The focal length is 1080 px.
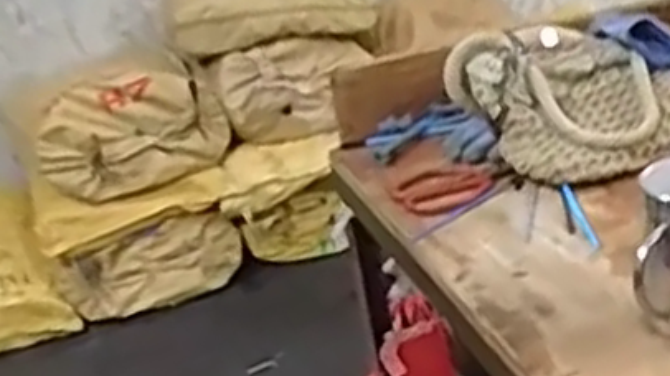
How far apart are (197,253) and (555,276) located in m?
1.544

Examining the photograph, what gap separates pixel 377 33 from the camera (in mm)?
2282

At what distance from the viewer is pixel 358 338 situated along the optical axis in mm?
2067

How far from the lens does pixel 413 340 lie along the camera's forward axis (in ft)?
3.949

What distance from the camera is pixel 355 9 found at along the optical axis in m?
2.354

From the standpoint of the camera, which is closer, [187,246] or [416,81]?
[416,81]

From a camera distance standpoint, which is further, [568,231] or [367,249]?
[367,249]

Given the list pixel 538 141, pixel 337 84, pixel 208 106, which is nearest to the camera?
pixel 538 141

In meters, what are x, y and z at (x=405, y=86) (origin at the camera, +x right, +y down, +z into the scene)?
(0.075, -0.108, 1.156)

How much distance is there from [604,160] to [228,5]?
1382 millimetres

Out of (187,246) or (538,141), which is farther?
(187,246)

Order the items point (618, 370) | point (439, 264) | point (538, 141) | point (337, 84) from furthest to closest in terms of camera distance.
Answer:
1. point (337, 84)
2. point (538, 141)
3. point (439, 264)
4. point (618, 370)

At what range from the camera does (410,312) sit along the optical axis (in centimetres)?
127.2

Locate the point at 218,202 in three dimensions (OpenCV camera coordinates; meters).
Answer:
(-0.238, 0.031, 2.308)

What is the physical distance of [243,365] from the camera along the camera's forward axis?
7.083 feet

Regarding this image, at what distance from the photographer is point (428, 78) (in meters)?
1.146

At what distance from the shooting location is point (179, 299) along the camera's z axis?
2.364 metres

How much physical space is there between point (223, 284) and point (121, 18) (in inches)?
27.69

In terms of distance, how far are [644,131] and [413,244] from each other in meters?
0.253

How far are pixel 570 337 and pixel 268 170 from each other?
1.556 metres

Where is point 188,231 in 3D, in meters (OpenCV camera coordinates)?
(-0.301, 0.093, 2.326)

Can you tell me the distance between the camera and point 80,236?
2.288 m

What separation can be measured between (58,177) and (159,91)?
277 millimetres
